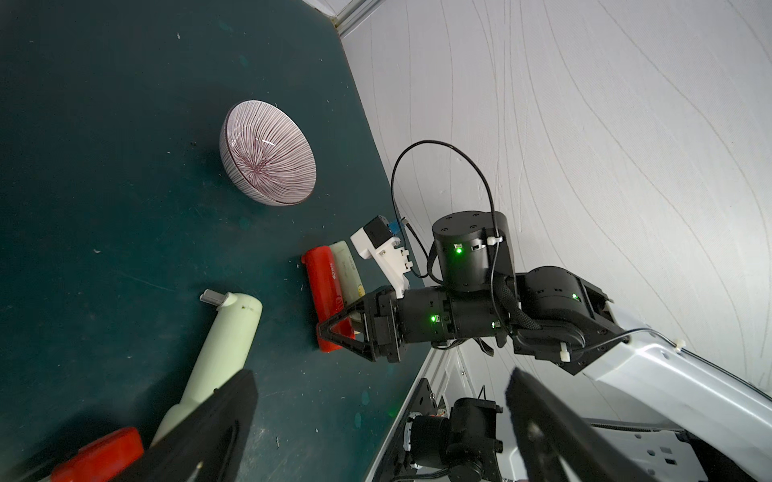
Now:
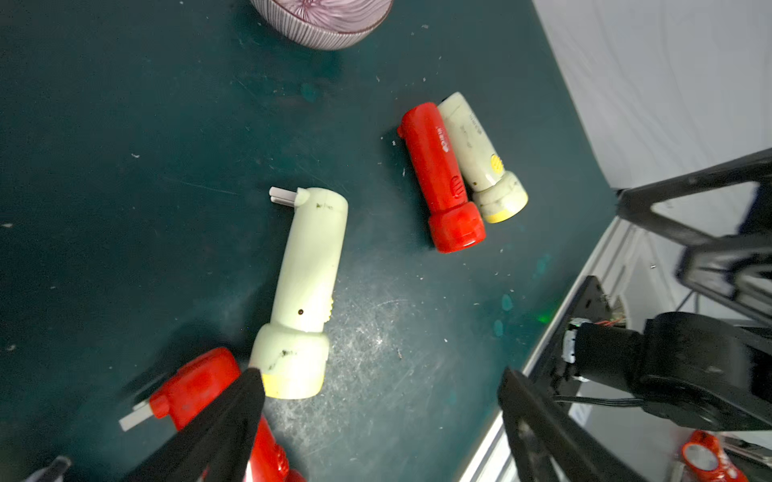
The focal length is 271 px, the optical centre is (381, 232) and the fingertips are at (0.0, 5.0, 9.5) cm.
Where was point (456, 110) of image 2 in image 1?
[341, 251]
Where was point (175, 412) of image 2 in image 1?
out of view
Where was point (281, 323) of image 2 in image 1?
[194, 400]
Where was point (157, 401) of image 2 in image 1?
[60, 476]
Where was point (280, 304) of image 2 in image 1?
[195, 385]
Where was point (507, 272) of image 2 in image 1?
[367, 371]
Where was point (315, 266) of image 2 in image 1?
[232, 354]
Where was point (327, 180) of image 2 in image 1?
[245, 288]
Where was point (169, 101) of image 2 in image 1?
[138, 214]
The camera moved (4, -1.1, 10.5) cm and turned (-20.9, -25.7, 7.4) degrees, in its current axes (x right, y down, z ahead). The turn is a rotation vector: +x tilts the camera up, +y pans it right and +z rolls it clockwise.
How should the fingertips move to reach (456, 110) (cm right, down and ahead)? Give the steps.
Same point in image 1: (341, 251)
Lens distortion: small, but non-square pixels can throw off triangulation
Depth ~ 24.8 cm
Right of the camera ~ 6.9 cm
Down from the camera ~ -10.5 cm
From the fingertips = (right, down, depth) - fingertips = (6.9, -10.5, 24.8) - (0.0, 5.0, 9.5) = (6.9, -15.5, 15.3) cm
Is that point where the fingertips would close? no
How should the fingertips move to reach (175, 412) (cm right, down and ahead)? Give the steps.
Same point in image 1: out of view, so can't triangulate
Depth ~ 13.6 cm
Right of the camera ~ -10.4 cm
Down from the camera ~ 8.5 cm
From the fingertips = (right, down, depth) - fingertips = (-10.4, 8.5, 13.6) - (0.0, 5.0, 9.5) = (-10.4, 3.5, 4.1) cm
Is that point where the fingertips would close? no
